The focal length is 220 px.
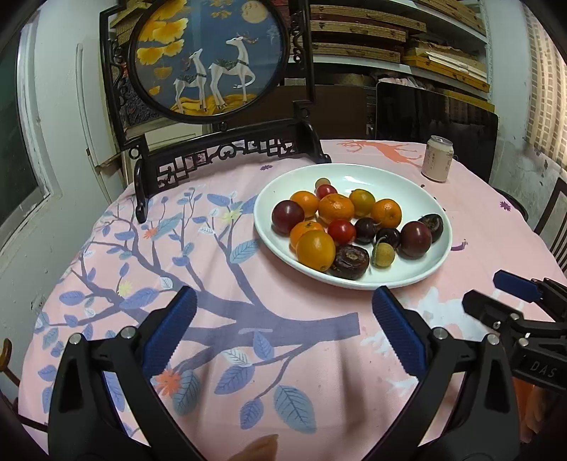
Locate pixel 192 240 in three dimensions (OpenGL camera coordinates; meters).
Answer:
(-0.121, -0.021, -0.273)

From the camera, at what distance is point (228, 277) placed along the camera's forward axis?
221mm

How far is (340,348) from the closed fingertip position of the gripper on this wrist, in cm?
8.7

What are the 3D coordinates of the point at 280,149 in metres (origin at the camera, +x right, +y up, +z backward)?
(-0.006, 0.164, -0.453)

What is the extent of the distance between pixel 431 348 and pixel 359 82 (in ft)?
4.172

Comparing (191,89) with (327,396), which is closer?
(327,396)

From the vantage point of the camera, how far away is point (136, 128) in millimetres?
1003

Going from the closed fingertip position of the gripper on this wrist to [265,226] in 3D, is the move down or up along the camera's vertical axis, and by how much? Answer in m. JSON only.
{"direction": "up", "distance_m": 0.033}

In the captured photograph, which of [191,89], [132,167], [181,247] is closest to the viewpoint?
[181,247]

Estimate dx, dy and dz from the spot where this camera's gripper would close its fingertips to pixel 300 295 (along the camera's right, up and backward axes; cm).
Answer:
(1.6, -3.3, -7.1)

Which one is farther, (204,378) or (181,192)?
(181,192)

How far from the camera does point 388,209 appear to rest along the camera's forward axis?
236 millimetres

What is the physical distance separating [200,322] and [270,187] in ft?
0.664

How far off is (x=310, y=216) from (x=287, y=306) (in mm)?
121

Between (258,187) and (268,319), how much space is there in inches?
9.59

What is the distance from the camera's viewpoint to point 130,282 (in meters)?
0.218

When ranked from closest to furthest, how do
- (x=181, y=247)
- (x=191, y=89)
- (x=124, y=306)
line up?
1. (x=124, y=306)
2. (x=181, y=247)
3. (x=191, y=89)

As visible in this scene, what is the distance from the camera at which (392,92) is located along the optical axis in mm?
837

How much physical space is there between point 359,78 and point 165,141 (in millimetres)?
1137

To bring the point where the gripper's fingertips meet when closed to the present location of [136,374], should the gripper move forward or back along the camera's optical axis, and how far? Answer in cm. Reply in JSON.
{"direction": "back", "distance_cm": 8.7}

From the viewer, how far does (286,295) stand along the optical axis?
0.201 meters

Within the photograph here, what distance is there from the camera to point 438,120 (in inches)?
35.13

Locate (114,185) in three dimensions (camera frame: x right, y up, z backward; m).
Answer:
(-1.095, 0.258, -1.087)

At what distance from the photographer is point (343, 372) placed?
139mm

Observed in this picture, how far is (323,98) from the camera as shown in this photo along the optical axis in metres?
0.968

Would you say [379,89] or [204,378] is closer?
[204,378]

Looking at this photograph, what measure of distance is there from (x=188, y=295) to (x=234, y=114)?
365mm
